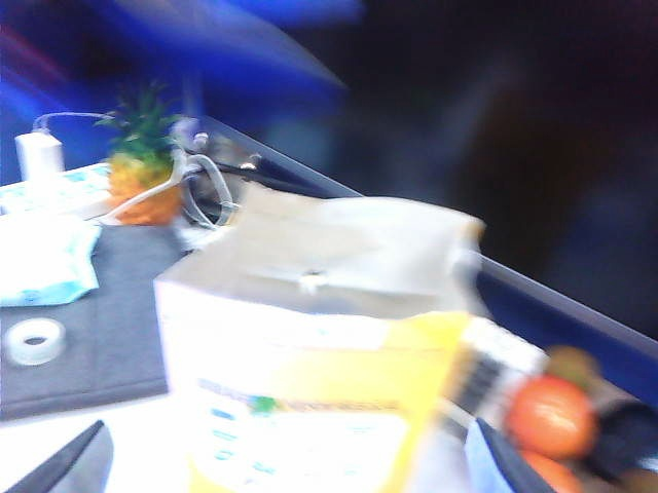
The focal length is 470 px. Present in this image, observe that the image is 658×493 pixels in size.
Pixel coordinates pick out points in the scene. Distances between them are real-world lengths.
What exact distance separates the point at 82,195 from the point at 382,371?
60.1 centimetres

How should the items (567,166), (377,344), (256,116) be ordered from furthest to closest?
(256,116) → (567,166) → (377,344)

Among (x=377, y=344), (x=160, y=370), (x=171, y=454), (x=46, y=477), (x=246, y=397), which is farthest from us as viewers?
(x=160, y=370)

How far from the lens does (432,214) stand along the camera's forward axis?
11.60 inches

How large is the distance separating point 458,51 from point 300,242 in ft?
0.757

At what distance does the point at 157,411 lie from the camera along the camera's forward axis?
45.6cm

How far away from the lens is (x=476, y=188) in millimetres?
427

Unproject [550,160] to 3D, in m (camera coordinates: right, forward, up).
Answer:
(0.174, 0.379, 0.068)

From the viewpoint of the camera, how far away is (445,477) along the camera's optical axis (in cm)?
45.3

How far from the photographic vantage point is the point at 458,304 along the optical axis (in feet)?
0.748

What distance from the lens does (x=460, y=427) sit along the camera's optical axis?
0.501 m

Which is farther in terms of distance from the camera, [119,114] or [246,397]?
[119,114]

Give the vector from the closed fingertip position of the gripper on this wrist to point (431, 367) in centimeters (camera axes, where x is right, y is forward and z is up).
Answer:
(6.0, 15.2, -2.8)

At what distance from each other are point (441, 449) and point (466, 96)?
34.4 cm

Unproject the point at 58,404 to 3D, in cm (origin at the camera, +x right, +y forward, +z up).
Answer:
(-25.2, 42.7, -14.5)

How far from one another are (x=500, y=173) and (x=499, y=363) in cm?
23.0

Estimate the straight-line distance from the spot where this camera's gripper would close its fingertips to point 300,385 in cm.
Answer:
15.2

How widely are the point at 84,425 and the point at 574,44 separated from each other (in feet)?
1.695

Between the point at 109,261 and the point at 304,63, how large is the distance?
1.114 feet

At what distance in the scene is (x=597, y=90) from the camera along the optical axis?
1.119ft

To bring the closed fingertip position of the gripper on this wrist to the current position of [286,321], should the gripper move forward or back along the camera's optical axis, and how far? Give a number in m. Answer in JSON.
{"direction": "forward", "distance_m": 0.122}

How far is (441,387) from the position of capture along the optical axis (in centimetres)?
26.0

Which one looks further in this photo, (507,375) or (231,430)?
(507,375)

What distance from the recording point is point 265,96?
1.768 ft

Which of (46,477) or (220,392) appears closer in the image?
(46,477)

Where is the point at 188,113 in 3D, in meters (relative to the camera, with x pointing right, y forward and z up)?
(-0.197, 0.631, 0.177)

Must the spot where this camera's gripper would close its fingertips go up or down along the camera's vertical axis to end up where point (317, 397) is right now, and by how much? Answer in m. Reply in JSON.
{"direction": "down", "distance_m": 0.044}
